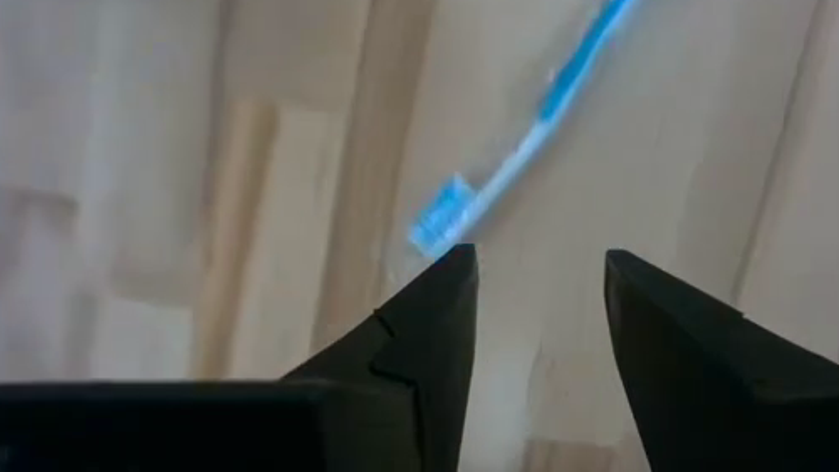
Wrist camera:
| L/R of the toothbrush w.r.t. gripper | Left. |
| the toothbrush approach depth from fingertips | 86 mm. |
